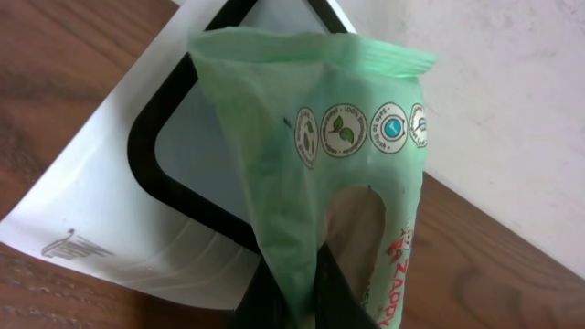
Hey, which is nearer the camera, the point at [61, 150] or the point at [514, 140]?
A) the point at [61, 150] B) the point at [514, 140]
A) the point at [61, 150]
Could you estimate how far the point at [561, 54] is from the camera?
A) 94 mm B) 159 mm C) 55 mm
B) 159 mm
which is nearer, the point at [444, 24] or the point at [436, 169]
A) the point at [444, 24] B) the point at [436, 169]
A) the point at [444, 24]
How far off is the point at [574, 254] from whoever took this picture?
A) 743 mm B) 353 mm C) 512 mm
B) 353 mm
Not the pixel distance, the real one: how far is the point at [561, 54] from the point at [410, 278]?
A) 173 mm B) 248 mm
A) 173 mm
